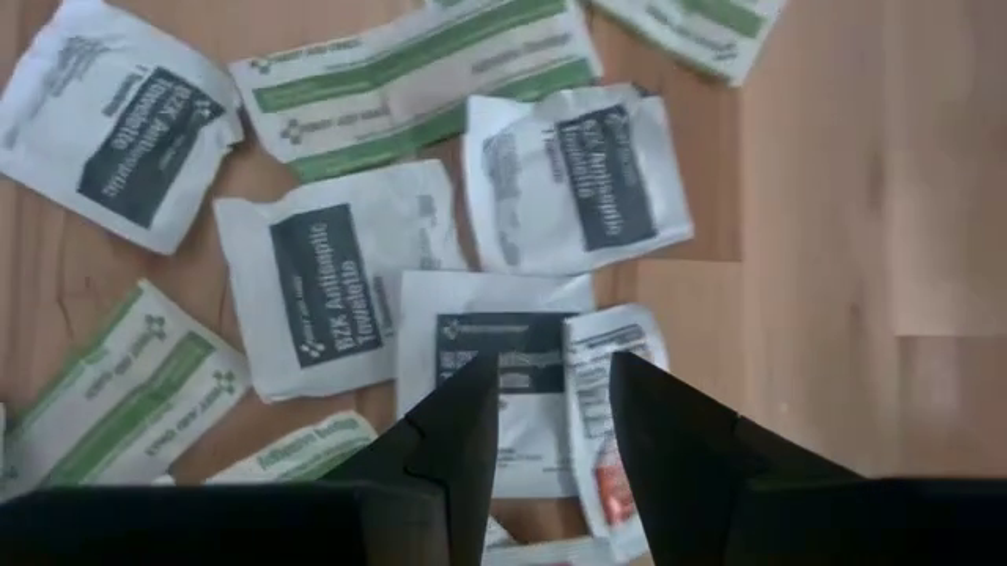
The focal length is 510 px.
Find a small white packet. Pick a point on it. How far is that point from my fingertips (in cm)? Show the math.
Where the fingertips would meet: pixel (563, 369), depth ≈ 10.9 cm
Small white packet: pixel (320, 244), depth ≈ 12.3 cm
Forward = object depth - fingertip depth = 12.3 - 10.9 = 1.4 cm
Right of the fingertips ≈ -5.7 cm
Down from the fingertips ≈ -2.8 cm
Straight-line distance = √(forward² + right² + down²) = √(1.4² + (-5.7)² + (-2.8)²) = 6.5 cm
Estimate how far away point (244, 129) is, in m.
0.12
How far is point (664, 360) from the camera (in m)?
0.13
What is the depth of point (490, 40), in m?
0.13
